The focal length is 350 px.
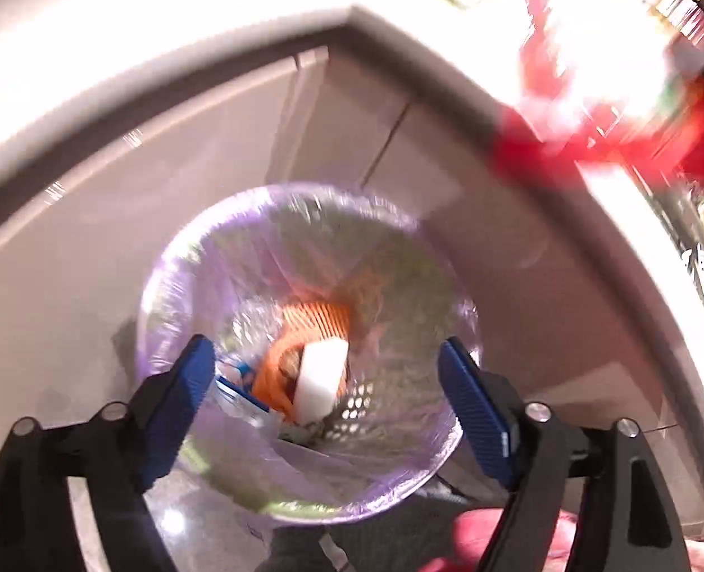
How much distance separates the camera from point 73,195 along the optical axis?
131 millimetres

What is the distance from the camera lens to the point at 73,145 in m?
0.108

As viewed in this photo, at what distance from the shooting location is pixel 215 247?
0.863 ft

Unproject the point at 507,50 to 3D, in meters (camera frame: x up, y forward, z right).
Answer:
(0.232, 0.264, 0.164)

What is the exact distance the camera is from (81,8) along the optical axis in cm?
11.4

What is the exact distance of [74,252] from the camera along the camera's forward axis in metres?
0.158

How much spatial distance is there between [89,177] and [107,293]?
11.7cm

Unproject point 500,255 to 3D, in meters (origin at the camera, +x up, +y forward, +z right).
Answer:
(0.025, 0.288, 0.133)

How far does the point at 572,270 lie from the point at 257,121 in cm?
28.1

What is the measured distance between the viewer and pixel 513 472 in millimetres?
66

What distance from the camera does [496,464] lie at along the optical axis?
7.4cm

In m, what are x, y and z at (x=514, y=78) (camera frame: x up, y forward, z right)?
(0.169, 0.230, 0.142)

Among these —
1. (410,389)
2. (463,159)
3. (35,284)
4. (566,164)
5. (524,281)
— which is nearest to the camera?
(35,284)

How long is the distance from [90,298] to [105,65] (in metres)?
0.167

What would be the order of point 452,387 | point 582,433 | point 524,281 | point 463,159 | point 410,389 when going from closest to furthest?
point 582,433 → point 452,387 → point 463,159 → point 524,281 → point 410,389

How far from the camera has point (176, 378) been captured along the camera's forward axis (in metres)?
0.084

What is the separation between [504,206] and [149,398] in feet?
0.878

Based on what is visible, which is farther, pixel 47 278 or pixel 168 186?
pixel 168 186

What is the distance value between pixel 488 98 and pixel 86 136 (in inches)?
9.42

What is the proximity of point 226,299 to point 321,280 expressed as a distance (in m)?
0.114

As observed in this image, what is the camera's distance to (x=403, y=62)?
0.216m

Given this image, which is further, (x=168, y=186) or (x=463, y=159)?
(x=463, y=159)

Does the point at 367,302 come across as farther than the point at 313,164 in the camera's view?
Yes
